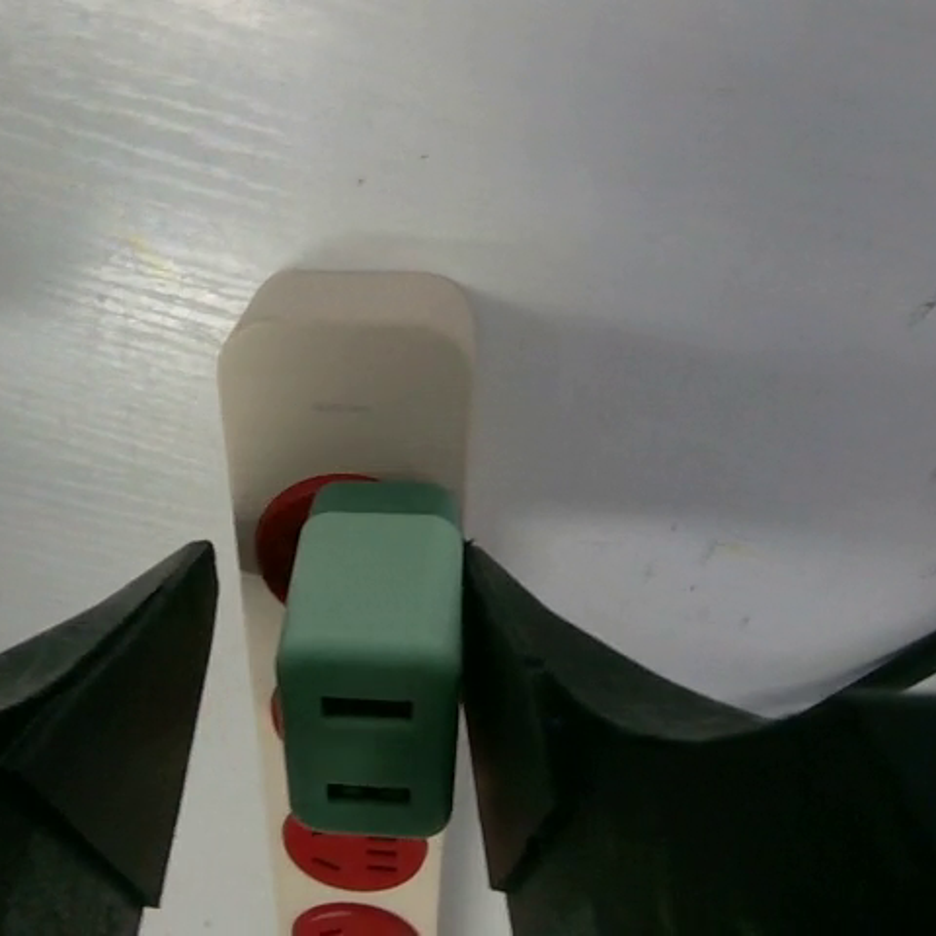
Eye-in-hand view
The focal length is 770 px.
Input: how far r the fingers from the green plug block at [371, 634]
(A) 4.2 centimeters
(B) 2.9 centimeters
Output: A
